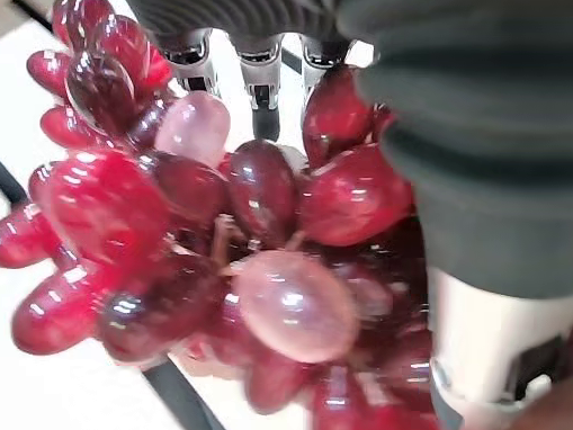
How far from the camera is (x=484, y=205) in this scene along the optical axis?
0.056 metres

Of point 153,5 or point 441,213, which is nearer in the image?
point 441,213

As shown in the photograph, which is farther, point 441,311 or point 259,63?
point 259,63

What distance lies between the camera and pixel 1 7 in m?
0.239

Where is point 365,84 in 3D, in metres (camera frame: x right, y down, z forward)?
(0.014, -0.023, 0.063)

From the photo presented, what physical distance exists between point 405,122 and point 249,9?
43 millimetres

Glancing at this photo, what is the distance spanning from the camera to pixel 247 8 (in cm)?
7.7

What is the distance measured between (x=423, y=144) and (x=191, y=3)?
0.192 ft

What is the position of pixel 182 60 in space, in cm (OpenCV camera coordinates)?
(-3.4, -5.0, 11.7)

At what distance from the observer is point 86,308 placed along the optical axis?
9.5 cm

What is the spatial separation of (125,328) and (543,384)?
0.314ft

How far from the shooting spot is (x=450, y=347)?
2.97 inches

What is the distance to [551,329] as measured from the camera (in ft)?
0.217

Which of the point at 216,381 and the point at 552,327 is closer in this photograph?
the point at 552,327

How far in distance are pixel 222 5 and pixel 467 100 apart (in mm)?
55

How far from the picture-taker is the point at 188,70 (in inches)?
4.81

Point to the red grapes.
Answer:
(205,238)

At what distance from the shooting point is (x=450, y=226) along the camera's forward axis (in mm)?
63
